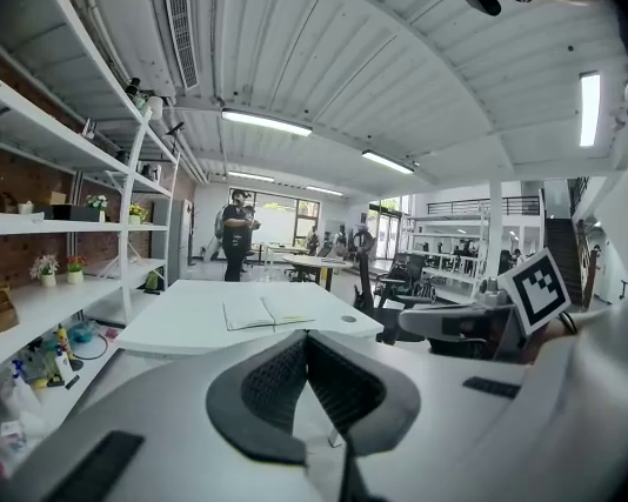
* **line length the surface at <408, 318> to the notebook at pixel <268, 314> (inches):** 19.2
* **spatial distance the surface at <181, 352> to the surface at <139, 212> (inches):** 61.8
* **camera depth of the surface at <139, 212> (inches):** 44.5
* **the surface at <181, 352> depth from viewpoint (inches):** 12.6
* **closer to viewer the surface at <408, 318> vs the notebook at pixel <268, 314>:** surface at <408, 318>
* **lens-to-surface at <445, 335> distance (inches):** 6.1
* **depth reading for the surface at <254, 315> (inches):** 21.8
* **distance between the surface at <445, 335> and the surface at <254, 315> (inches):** 21.1
